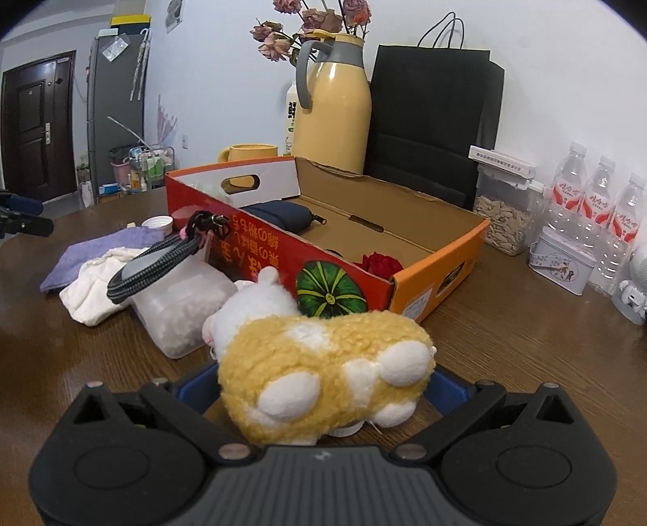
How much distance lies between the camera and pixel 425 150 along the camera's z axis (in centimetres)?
47.5

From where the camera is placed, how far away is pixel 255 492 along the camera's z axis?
44 millimetres

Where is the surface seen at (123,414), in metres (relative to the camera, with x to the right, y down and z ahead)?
(-0.053, 0.032, 0.062)

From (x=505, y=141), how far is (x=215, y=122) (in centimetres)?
121.3

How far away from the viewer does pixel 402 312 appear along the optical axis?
0.184 meters

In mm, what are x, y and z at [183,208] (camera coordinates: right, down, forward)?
(-159, -95, 306)

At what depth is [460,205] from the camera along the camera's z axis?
0.463 metres

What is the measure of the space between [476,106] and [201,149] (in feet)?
4.528

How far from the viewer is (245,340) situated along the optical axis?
0.111 meters

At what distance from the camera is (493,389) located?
80 mm

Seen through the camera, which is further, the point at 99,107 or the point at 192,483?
the point at 99,107

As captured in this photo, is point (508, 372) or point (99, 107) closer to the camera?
point (508, 372)

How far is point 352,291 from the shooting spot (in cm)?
17.3

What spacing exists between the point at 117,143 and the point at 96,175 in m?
0.345

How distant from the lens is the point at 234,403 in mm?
102

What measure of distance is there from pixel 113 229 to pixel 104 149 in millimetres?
2538

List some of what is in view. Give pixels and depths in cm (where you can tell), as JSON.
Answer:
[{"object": "coiled braided cable", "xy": [158, 263]}, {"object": "wooden table", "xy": [506, 324], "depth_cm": 26.1}, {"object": "yellow-and-white plush toy", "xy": [324, 368], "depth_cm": 10.1}, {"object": "clear container", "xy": [182, 300]}, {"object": "red cardboard box", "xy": [283, 251], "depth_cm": 20.2}, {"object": "white cloth", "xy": [97, 287], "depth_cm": 20.9}]

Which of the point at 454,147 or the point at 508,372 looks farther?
the point at 454,147
